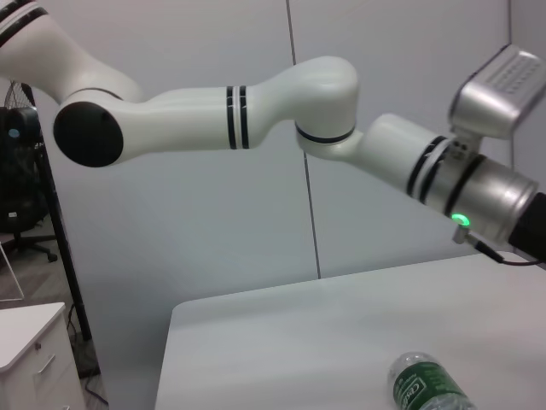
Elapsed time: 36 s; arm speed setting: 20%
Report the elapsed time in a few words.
36 seconds
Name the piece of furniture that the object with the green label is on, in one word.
Table
How far back from the lens is the surface at (343, 14)? A rough figure will do. Use a full sentence.
In camera coordinates, the surface at (343, 14) has a depth of 79 centimetres.
The surface at (376, 13) is how far from the camera? A rough figure will do. Use a full sentence.
The surface at (376, 13) appears at a camera distance of 80 centimetres.
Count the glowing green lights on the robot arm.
There is one glowing green light.
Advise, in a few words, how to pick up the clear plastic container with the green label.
Grip its sides gently, without squeezing.
Please tell me the depth of the bottle seen at (426, 389) as seen from the camera. A rough figure will do. Use a full sentence.
Looking through the camera, the bottle seen at (426, 389) is about 46 centimetres away.
